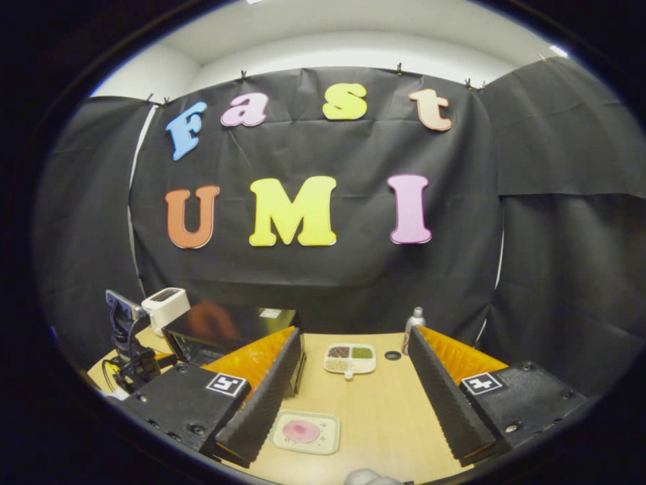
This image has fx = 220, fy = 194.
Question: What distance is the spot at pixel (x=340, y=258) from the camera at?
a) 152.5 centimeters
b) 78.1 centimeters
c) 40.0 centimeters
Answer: b) 78.1 centimeters

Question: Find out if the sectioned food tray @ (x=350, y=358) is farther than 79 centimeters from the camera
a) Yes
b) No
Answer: b) No

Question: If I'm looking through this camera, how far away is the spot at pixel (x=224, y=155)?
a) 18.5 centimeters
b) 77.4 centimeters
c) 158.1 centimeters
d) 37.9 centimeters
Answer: b) 77.4 centimeters

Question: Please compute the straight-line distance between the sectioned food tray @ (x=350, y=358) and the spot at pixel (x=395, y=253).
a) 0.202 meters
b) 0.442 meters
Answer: b) 0.442 meters

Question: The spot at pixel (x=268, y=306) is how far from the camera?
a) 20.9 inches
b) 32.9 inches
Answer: b) 32.9 inches

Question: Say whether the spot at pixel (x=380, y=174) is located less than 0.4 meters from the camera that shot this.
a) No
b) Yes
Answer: a) No

